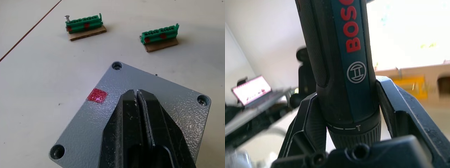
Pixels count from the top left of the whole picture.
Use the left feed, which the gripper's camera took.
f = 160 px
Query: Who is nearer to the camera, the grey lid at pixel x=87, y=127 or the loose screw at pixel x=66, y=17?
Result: grey lid
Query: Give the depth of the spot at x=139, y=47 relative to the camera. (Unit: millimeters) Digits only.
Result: 204
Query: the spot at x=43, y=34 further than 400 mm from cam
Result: no
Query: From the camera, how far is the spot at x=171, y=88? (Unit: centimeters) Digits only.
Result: 10.4
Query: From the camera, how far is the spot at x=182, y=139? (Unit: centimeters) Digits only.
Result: 6.3
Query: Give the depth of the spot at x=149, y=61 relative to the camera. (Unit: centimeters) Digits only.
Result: 19.1
